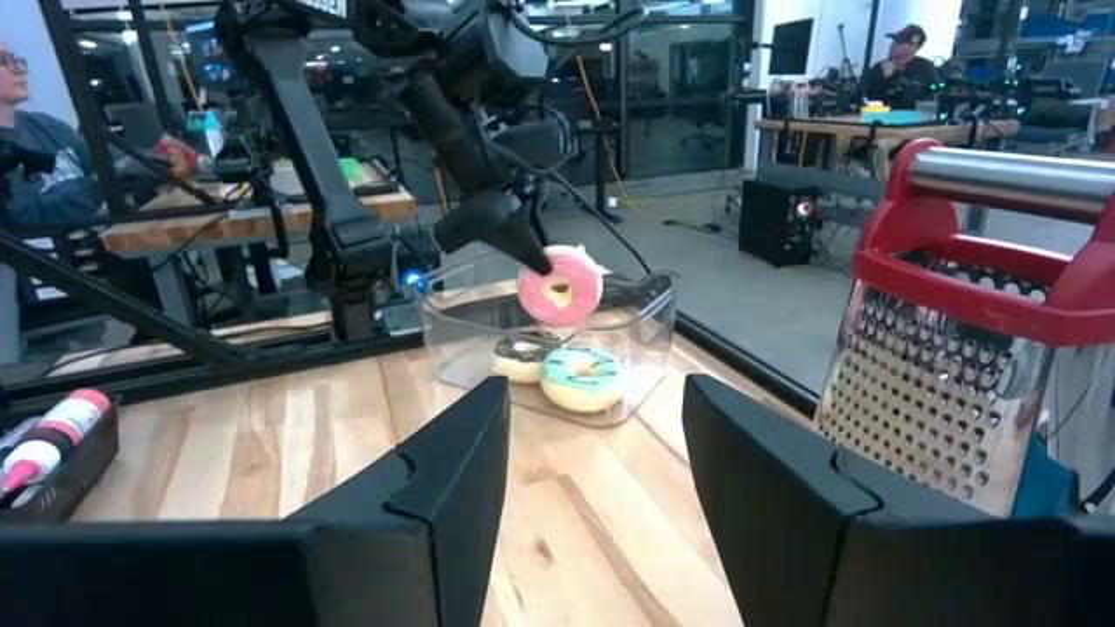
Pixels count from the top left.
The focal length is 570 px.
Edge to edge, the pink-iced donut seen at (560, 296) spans 8 centimeters.
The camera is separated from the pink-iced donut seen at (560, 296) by 55 centimeters.
